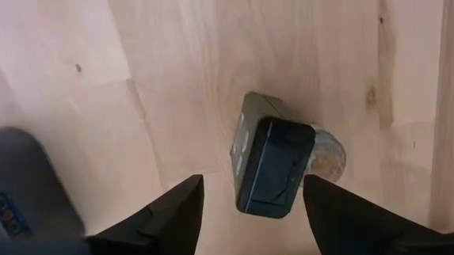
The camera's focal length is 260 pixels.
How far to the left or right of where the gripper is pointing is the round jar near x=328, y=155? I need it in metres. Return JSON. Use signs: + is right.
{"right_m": 0.051}
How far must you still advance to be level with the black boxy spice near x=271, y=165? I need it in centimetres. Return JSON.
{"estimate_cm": 2.2}
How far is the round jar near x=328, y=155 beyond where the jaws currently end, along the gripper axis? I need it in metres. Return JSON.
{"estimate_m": 0.050}
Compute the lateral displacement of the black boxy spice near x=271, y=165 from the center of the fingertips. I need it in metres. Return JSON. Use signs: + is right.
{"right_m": 0.011}
